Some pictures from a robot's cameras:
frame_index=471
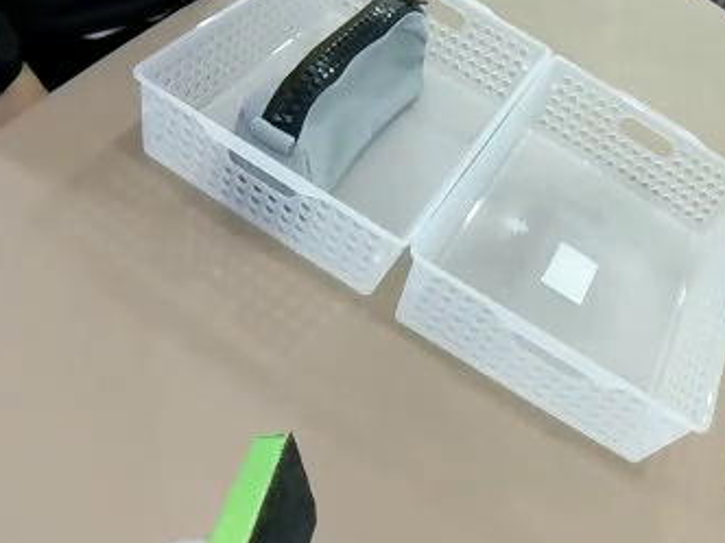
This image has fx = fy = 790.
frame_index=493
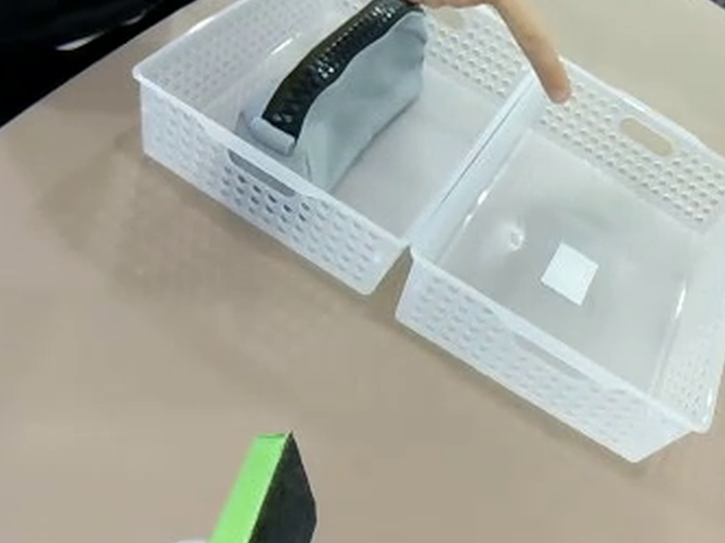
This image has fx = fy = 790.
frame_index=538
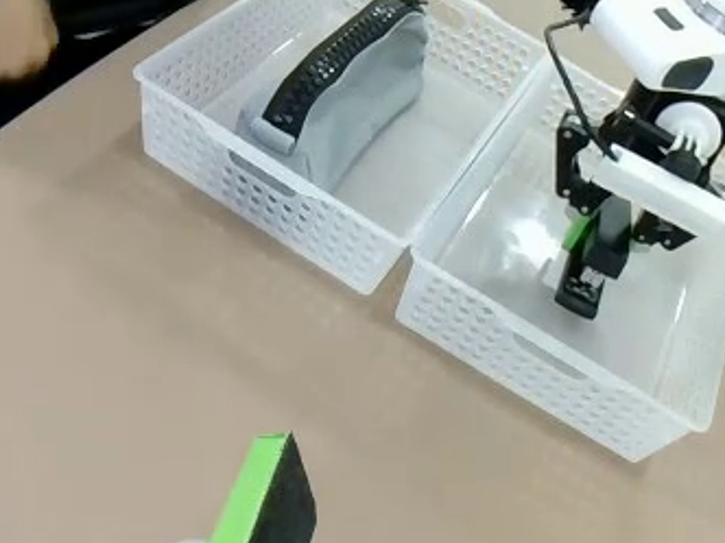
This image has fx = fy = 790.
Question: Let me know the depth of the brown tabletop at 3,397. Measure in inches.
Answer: About 16.4 inches

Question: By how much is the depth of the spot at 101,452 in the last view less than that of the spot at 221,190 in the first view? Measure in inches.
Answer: 4.5 inches

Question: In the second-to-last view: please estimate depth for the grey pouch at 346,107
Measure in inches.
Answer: About 21.7 inches

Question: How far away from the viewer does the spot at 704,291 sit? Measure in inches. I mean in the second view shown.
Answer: About 22.6 inches

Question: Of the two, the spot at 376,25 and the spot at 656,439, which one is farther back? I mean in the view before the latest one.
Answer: The spot at 376,25

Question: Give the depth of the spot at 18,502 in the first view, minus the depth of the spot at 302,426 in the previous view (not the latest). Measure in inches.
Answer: -2.9 inches

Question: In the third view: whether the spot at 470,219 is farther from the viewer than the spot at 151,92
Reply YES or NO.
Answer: YES

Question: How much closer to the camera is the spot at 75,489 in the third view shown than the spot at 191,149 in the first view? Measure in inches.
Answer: 4.5 inches

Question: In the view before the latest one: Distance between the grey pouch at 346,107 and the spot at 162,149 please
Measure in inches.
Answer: About 5.2 inches

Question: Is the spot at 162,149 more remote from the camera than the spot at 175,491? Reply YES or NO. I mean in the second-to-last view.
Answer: YES

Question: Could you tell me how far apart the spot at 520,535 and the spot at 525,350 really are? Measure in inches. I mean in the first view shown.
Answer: About 4.5 inches

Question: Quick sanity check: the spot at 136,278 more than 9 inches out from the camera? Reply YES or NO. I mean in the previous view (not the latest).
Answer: YES

